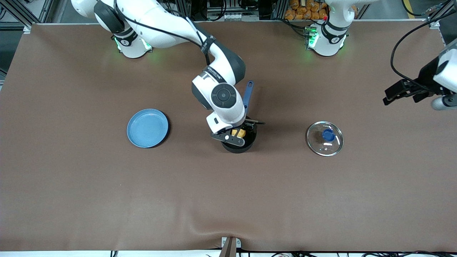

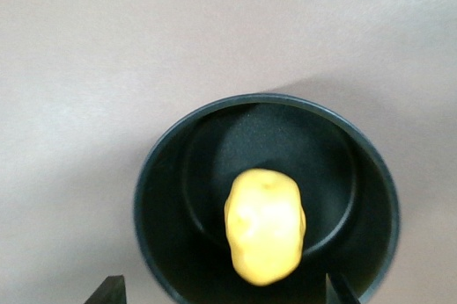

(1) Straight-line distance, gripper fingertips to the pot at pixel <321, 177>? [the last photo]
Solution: 5.9 inches
